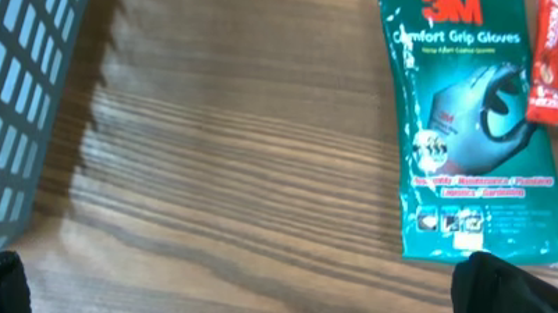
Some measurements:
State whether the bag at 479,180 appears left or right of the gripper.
right
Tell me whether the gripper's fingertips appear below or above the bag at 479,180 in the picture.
below
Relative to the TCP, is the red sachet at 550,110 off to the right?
yes
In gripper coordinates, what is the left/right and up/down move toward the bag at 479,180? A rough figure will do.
right: 18cm, down: 13cm
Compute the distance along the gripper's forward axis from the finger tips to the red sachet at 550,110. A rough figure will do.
26cm
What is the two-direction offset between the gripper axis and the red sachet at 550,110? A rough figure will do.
right: 24cm, down: 8cm
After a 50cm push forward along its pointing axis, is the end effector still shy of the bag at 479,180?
no
